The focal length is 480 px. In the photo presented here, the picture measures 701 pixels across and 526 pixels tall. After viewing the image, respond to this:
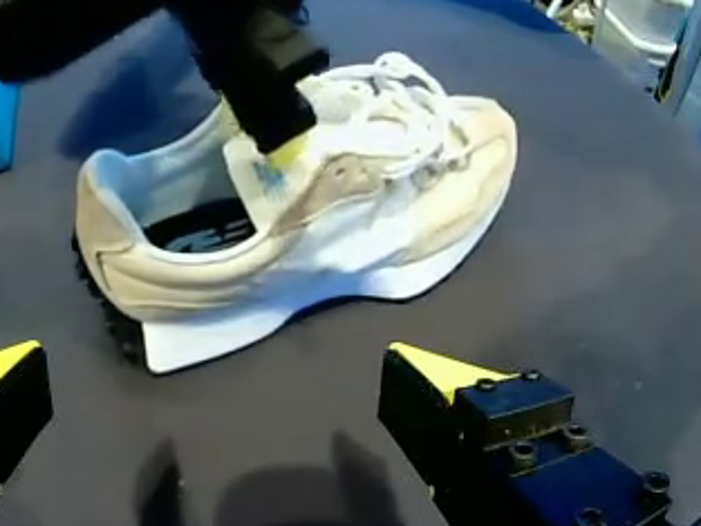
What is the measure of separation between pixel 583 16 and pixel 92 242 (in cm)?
274.0

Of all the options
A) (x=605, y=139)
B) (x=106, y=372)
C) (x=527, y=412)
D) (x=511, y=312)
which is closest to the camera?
(x=527, y=412)

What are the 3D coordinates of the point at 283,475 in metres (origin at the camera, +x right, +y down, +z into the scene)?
(-0.028, 0.111, 0.229)

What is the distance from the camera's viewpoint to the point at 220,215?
10.35 inches

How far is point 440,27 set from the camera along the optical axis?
0.485 metres

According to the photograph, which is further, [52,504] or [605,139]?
[605,139]

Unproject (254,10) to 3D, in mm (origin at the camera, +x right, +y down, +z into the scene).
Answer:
(-26, -75, 124)

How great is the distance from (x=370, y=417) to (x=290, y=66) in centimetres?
19.2

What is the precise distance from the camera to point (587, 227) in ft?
1.090

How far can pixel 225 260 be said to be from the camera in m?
0.203

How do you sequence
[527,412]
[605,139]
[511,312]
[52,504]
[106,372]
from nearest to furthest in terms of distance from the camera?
1. [527,412]
2. [52,504]
3. [106,372]
4. [511,312]
5. [605,139]

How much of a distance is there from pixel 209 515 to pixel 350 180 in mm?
181

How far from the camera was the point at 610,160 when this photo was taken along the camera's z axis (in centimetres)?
37.5

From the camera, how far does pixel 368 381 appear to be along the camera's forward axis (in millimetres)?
262

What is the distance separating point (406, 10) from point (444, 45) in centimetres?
8.8

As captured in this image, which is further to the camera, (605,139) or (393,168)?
(605,139)

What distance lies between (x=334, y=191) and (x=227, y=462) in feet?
0.487

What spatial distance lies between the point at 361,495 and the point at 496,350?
0.371 ft

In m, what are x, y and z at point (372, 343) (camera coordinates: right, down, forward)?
(0.014, 0.047, 0.275)

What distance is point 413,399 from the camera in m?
0.107

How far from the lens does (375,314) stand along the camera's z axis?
11.27 inches

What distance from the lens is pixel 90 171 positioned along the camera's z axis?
0.183 m
